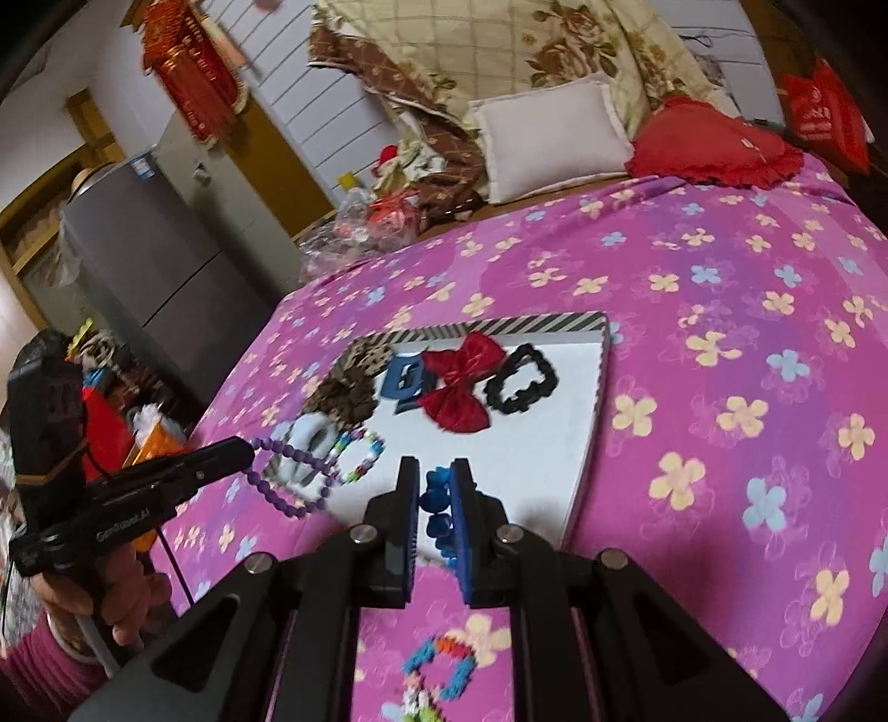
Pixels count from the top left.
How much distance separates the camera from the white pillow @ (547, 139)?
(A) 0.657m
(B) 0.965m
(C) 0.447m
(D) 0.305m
(A) 0.657m
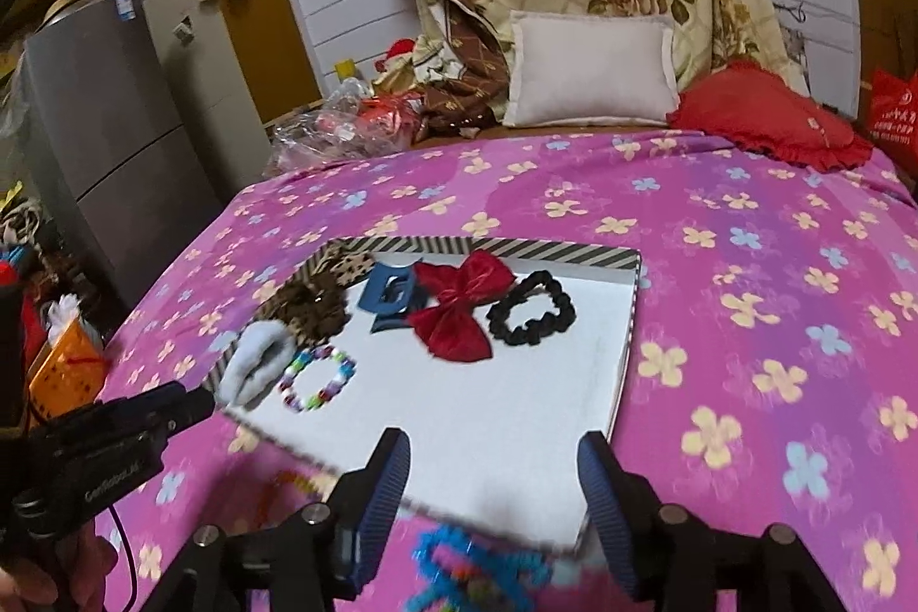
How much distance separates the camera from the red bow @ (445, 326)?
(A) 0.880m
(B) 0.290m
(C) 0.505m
(B) 0.290m
